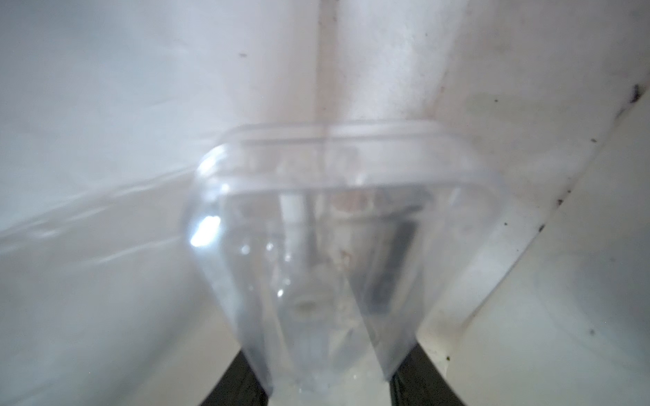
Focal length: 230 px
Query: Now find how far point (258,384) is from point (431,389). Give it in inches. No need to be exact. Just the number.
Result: 2
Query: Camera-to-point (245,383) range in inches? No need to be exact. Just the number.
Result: 3
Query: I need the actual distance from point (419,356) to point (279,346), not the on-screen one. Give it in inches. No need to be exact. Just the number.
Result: 2
